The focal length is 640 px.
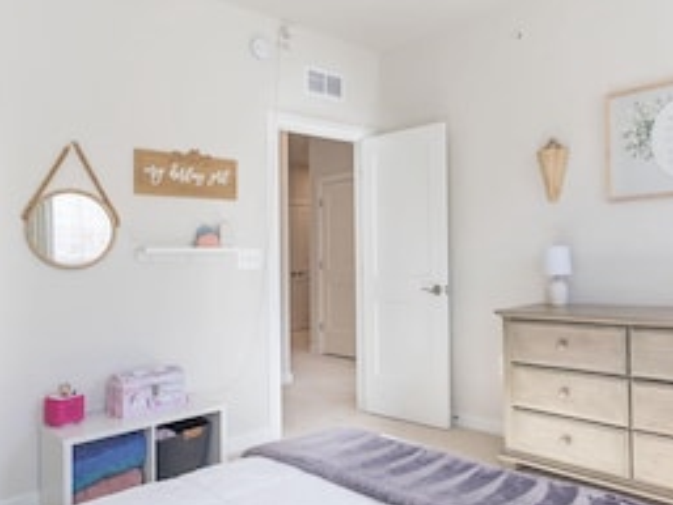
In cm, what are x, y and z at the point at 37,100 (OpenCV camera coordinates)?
(-140, -67, 343)

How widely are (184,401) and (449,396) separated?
1767 mm

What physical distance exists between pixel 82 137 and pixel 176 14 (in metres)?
0.93

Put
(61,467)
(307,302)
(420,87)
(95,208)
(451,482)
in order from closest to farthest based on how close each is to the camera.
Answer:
(451,482) → (61,467) → (95,208) → (420,87) → (307,302)

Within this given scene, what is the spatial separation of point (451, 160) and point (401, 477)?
3.11 meters

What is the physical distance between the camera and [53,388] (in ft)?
10.8

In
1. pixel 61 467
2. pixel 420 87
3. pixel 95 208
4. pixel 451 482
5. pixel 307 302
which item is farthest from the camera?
pixel 307 302

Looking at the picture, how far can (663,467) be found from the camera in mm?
2544

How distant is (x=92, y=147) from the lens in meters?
3.56

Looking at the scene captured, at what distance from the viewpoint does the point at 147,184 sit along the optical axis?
3713mm

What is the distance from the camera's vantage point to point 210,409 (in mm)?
3426

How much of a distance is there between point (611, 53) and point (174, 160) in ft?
8.09

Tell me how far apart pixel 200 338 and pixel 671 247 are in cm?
268

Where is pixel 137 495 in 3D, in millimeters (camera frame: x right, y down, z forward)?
(-518, 652, 1655)

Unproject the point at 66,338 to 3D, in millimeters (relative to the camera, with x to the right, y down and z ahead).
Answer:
(-1346, 477, 3380)

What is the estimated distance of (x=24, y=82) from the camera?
340 centimetres

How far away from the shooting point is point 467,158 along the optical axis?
4.35 meters

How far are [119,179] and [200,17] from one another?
1.09 meters

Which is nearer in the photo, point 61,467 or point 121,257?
point 61,467

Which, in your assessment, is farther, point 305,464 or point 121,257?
point 121,257

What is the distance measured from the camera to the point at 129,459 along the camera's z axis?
3.20 metres

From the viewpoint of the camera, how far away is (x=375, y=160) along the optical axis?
4.81 meters

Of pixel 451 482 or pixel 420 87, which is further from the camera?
pixel 420 87
